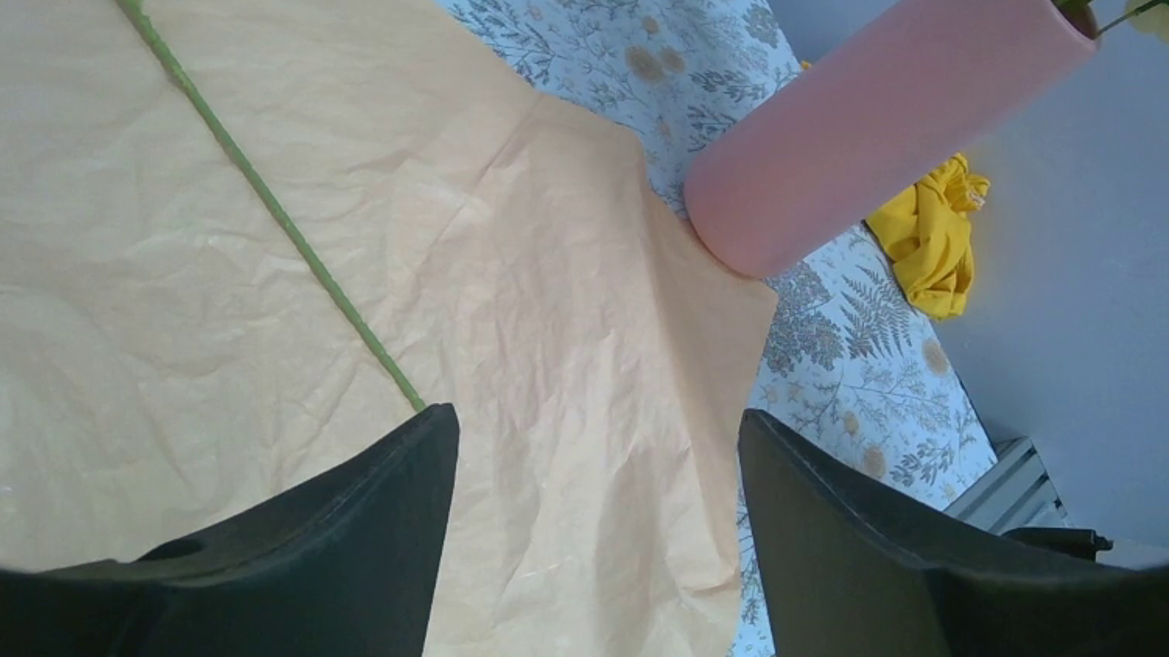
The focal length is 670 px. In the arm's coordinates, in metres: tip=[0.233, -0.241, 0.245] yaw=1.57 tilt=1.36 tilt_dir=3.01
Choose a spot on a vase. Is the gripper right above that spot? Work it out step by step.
Vase: at (973, 44)
Where the gripper would land: (354, 552)
Error right in the picture ~ 0.240 m
Error up in the picture ~ 0.266 m
Picture right, in the arm's axes = (cos(yaw), sin(yaw)) = (cos(1.57), sin(1.57)) = (0.001, 1.000)
Picture up, in the arm's axes = (-sin(yaw), cos(yaw)) = (-1.000, 0.001)
Move = error right * picture right + error up * picture up = 0.240 * (0.001, 1.000) + 0.266 * (-1.000, 0.001) = (-0.266, 0.240) m
Target = tip + move = (0.233, -0.241) + (-0.266, 0.240) = (-0.033, -0.001) m
Length of the move = sqrt((-0.266)**2 + 0.240**2) = 0.358 m
Lined up (within 0.02 m)? 0.358 >= 0.02, so no
